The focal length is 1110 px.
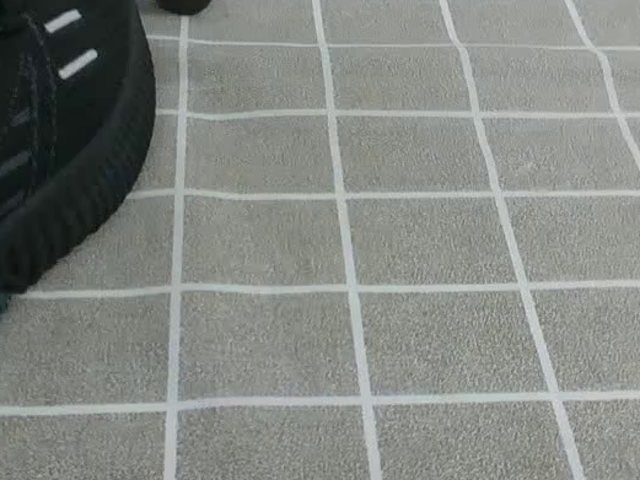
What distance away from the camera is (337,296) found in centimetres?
31.0

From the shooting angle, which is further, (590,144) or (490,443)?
(590,144)

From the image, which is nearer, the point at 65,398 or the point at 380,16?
the point at 65,398

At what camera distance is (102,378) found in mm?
286

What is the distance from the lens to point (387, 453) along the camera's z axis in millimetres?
268

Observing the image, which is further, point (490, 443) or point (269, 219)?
point (269, 219)

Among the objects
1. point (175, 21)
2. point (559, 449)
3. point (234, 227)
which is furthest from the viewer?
point (175, 21)

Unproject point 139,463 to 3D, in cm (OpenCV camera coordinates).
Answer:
(-4.3, 5.4, 26.6)

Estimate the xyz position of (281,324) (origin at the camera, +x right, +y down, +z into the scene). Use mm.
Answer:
(-10, 23, 301)

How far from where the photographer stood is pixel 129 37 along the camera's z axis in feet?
1.166

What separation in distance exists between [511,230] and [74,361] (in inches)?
5.20

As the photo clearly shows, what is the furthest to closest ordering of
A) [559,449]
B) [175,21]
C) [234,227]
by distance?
1. [175,21]
2. [234,227]
3. [559,449]

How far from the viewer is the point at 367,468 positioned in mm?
265

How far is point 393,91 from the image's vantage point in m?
0.384

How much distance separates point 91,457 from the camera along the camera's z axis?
267 mm

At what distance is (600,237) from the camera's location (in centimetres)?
32.7

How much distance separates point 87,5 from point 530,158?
14.6 centimetres

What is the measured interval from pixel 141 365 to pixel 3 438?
0.129ft

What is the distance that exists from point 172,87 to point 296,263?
98 millimetres

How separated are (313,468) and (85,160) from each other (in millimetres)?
112

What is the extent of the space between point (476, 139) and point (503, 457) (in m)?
0.129

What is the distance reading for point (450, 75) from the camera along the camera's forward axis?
392 mm

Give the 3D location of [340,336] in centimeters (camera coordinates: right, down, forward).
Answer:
(0.6, 2.6, 29.8)
